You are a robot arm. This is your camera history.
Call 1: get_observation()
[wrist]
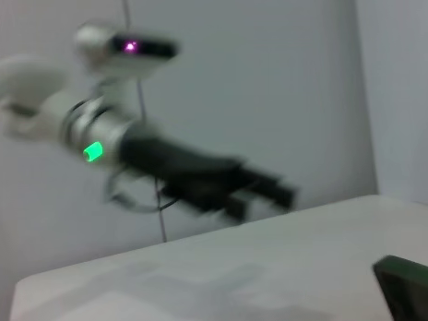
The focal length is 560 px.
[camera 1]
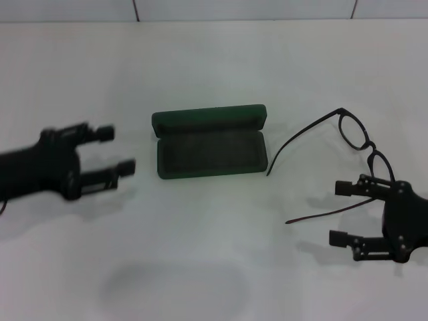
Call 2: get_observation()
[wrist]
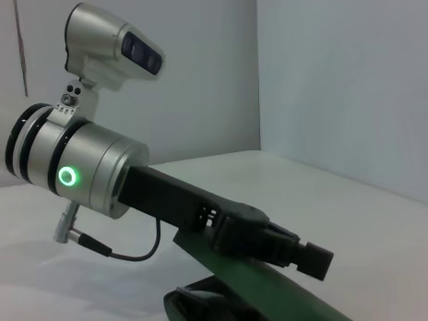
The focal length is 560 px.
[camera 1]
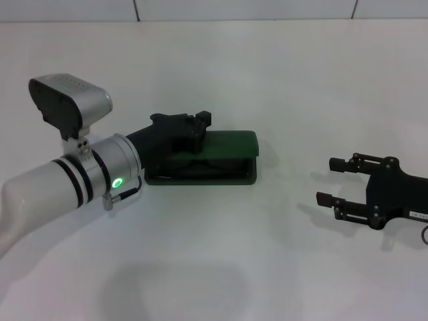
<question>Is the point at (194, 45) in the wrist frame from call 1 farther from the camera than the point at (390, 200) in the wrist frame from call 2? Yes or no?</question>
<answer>Yes</answer>
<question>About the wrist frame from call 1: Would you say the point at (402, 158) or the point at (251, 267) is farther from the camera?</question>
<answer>point at (402, 158)</answer>
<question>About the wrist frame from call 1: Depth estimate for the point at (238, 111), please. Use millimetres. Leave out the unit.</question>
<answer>928</answer>
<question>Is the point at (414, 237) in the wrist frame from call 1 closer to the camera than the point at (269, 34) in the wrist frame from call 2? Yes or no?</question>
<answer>Yes</answer>
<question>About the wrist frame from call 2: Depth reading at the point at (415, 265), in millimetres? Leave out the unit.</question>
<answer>536</answer>
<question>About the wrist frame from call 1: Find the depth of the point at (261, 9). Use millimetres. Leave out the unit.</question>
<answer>914</answer>
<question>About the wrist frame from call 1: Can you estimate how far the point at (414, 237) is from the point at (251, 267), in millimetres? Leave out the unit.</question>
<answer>223</answer>
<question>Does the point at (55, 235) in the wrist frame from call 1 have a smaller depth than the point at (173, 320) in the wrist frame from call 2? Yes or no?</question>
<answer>No</answer>
